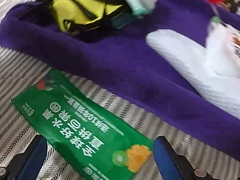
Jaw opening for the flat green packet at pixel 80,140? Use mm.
53 mm.
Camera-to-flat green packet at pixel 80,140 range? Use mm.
130 mm.
